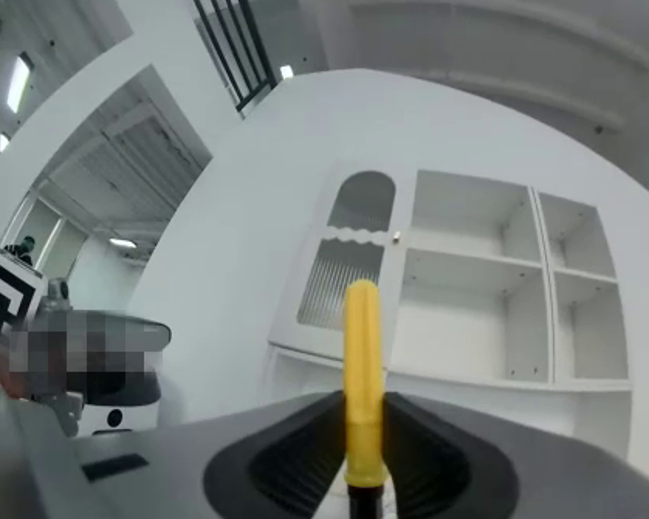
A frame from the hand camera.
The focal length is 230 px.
Find the distance between point (174, 138) and the camera. Measure in m. No need to be exact. Just the number.
1.6
how far between point (538, 144) and the grip located at (361, 482)
Measure in m. No need to be exact. Just the number.
1.8
Which is farther from the spot the photo was taken from, the grip located at (361, 482) or point (538, 144)?
point (538, 144)
What's the depth of point (316, 115) in this frame (m)? No need to be exact. Just the number.
1.6
